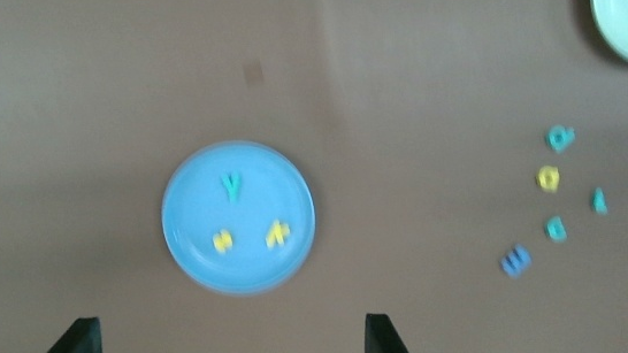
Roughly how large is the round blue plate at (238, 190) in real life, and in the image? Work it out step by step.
Actual size ≈ 19.9 cm
Opposite edges: (162, 217), (314, 217)
Size in the image = 314 - 162 = 152 px
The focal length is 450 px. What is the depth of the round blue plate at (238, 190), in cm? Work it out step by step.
Distance = focal length * actual size / size in the image = 450 * 19.9 / 152 = 58.9 cm
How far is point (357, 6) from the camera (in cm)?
57.1
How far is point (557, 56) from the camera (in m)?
0.582
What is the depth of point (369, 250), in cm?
61.2
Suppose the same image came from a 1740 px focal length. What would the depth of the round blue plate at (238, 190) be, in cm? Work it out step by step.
Distance = focal length * actual size / size in the image = 1740 * 19.9 / 152 = 227.8 cm
